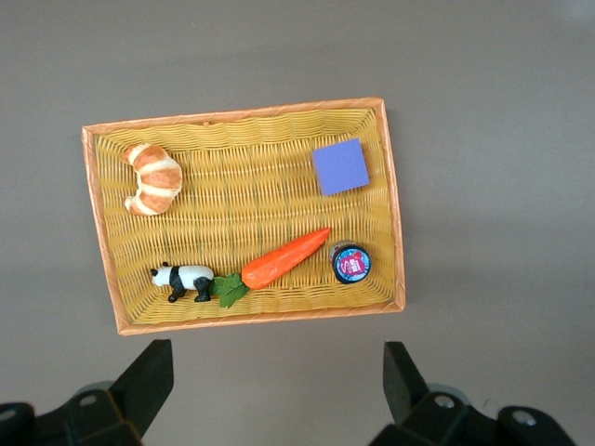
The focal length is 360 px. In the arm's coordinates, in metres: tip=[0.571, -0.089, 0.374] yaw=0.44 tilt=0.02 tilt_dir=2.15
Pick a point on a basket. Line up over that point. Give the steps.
Basket: at (251, 197)
Where the gripper would land: (294, 255)
Offset right in the image: about -0.061 m
Offset up in the image: about 0.083 m
Image right, in the arm's axes = (cos(yaw), sin(yaw)) = (cos(0.44), sin(0.44)) = (0.905, 0.426)
Image up, in the arm's axes = (-sin(yaw), cos(yaw)) = (-0.426, 0.905)
Move = offset right * image right + offset up * image up = -0.061 * (0.905, 0.426) + 0.083 * (-0.426, 0.905) = (-0.091, 0.049) m
Target = tip + move = (0.571, -0.089) + (-0.091, 0.049) = (0.480, -0.040) m
Length of the move = sqrt((-0.091)^2 + 0.049^2) = 0.103 m
Lined up before moving (within 0.02 m)? 0.103 >= 0.02, so no
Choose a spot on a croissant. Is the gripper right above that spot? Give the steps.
Croissant: at (158, 171)
Where the gripper would land: (294, 255)
Offset right in the image: about -0.178 m
Offset up in the image: about 0.119 m
Image right, in the arm's axes = (cos(yaw), sin(yaw)) = (cos(0.44), sin(0.44)) = (0.905, 0.426)
Image up, in the arm's axes = (-sin(yaw), cos(yaw)) = (-0.426, 0.905)
Move = offset right * image right + offset up * image up = -0.178 * (0.905, 0.426) + 0.119 * (-0.426, 0.905) = (-0.212, 0.032) m
Target = tip + move = (0.571, -0.089) + (-0.212, 0.032) = (0.359, -0.057) m
Length of the move = sqrt((-0.212)^2 + 0.032^2) = 0.214 m
Lined up (within 0.02 m)? 0.214 >= 0.02, so no
